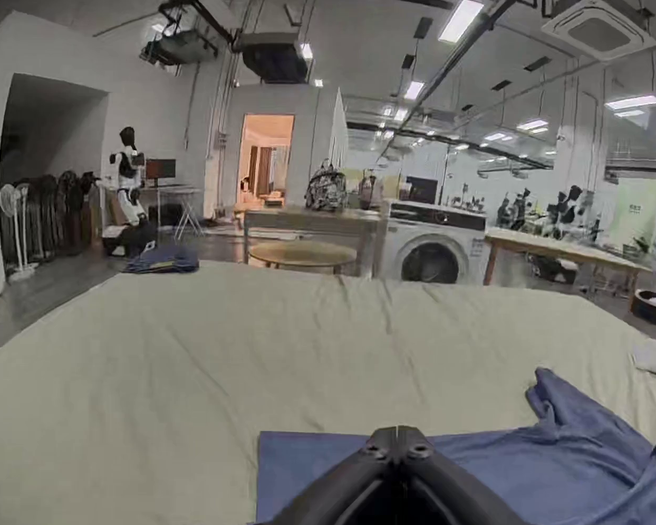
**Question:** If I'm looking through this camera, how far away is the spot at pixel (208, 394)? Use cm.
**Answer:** 44

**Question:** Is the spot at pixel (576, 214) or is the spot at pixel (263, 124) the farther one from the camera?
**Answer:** spot at pixel (263, 124)

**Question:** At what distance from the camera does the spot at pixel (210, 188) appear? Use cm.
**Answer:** 606

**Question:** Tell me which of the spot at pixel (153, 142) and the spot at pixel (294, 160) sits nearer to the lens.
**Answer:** spot at pixel (153, 142)

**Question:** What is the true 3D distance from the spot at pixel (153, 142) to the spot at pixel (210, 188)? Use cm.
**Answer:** 159

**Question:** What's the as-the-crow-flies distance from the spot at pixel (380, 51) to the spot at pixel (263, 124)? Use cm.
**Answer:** 397

